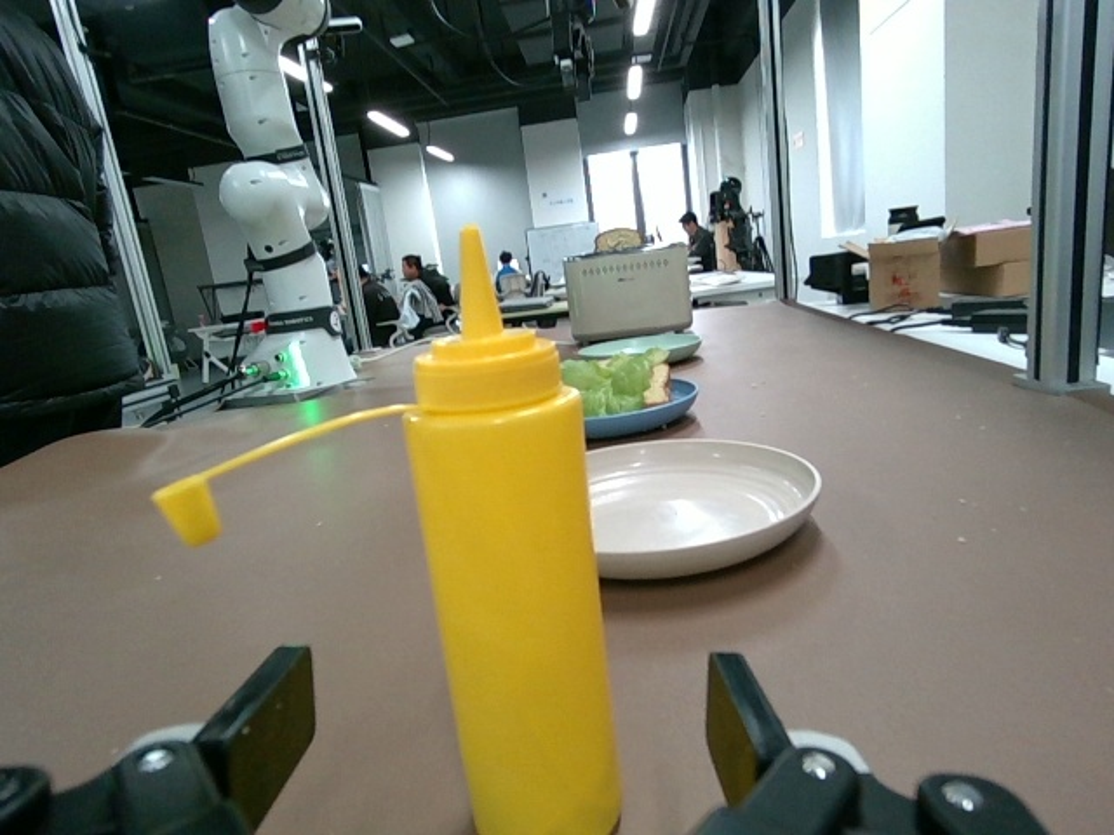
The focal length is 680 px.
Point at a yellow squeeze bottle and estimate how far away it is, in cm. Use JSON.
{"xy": [496, 425], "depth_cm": 15.9}
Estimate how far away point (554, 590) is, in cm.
17.2
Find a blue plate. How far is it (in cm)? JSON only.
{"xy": [632, 421], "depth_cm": 63.2}
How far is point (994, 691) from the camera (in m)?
0.238
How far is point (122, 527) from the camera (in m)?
0.561
